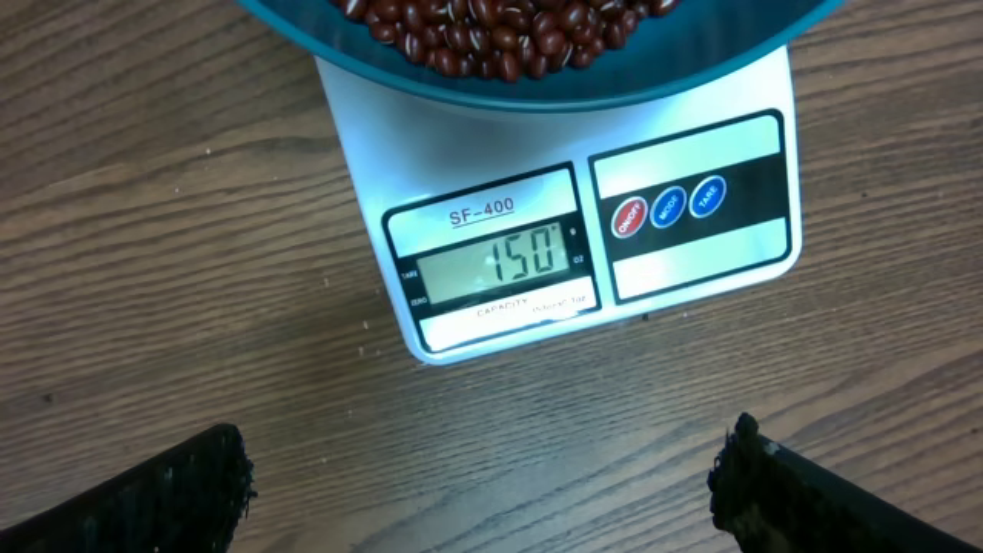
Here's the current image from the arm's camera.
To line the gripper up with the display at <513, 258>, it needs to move 0.8cm right.
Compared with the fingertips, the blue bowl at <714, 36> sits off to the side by 4.9cm right.
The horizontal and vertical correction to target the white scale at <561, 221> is 2.5cm right and 1.2cm up.
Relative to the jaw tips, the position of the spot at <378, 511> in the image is lower.
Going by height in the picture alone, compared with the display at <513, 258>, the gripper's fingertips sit lower.
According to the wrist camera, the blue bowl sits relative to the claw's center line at 7.2cm up.
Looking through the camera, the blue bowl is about 10.9cm away.
